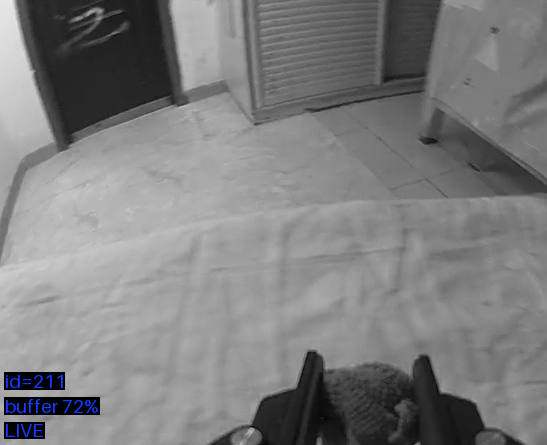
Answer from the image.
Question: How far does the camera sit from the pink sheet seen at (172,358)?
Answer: ~9.0 in.

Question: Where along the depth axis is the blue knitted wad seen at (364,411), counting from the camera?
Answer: ~3.6 in.

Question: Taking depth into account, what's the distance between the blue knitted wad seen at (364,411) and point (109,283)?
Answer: ~9.7 in.

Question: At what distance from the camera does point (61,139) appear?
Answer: ~87.5 in.

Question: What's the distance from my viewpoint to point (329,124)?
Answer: ~78.6 in.

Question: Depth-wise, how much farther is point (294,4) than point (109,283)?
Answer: ~56.0 in.

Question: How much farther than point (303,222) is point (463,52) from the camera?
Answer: ~41.4 in.

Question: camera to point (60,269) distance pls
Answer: ~12.0 in.

